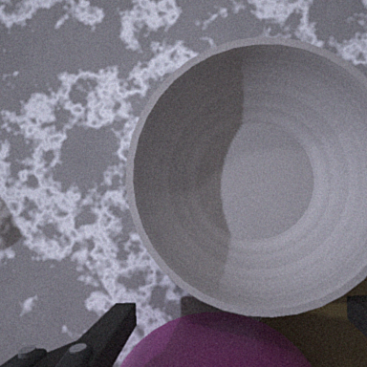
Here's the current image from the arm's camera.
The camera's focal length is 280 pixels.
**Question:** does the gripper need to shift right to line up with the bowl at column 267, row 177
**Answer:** Yes

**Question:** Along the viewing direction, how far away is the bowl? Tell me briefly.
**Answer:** Estimated at 5 in.

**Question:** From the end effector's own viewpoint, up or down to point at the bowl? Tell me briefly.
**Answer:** Direction: up.

